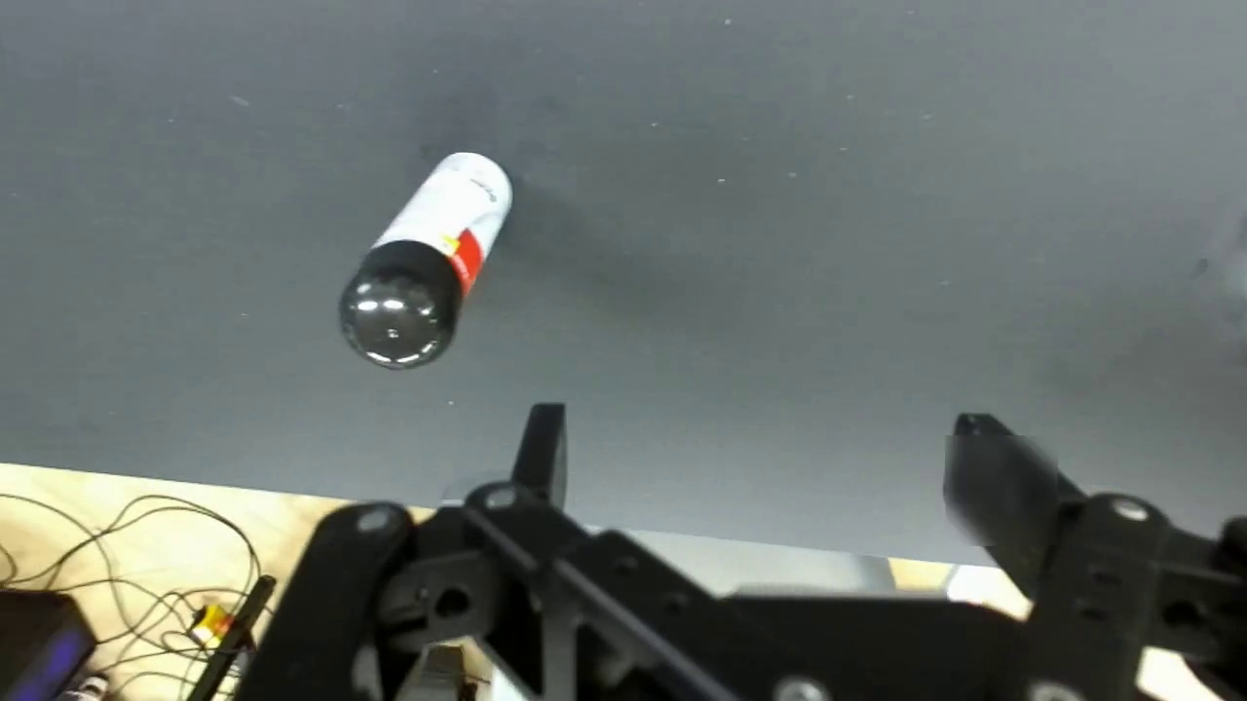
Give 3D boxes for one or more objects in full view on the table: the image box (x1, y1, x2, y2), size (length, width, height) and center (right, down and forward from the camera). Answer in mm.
1. white and black bottle: [339, 153, 512, 370], [49, 35, 191], [-98, -63, 397] mm

